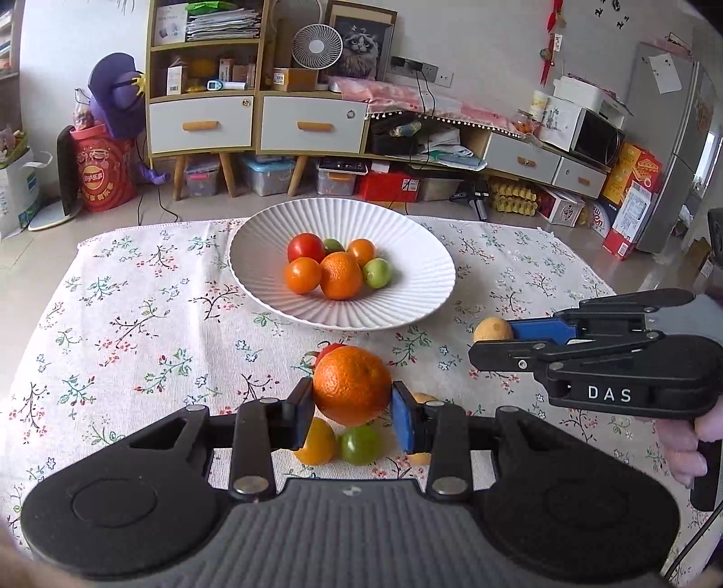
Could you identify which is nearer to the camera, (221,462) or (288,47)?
(221,462)

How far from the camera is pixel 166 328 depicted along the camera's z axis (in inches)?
9.93

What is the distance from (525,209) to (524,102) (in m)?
0.56

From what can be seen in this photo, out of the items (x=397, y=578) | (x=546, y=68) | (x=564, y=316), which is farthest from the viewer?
(x=546, y=68)

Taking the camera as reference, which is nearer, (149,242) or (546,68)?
(149,242)

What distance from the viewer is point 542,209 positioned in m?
1.52

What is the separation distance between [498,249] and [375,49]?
1129mm

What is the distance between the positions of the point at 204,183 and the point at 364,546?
4.141 ft

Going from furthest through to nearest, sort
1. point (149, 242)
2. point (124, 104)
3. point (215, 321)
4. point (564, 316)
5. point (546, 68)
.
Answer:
point (546, 68)
point (124, 104)
point (149, 242)
point (215, 321)
point (564, 316)

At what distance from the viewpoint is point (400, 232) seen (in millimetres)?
354

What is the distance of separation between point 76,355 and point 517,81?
184.8 cm

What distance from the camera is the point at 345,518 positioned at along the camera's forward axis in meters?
0.05

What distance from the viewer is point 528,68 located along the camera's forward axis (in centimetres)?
117.2

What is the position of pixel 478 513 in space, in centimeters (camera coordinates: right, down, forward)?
(2.3, 3.6, 4.9)

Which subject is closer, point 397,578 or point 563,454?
point 397,578

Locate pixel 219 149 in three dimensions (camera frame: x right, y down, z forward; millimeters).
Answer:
(-439, -533, 975)

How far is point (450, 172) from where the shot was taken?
127.1 centimetres

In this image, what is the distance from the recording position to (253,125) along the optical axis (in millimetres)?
956

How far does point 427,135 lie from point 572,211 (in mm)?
962

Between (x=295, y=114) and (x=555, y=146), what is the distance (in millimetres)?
1248

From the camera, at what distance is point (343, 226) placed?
36.3 centimetres

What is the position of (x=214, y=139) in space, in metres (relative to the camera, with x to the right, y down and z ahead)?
(-0.450, -0.558, 0.941)

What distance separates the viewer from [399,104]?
1.01 metres
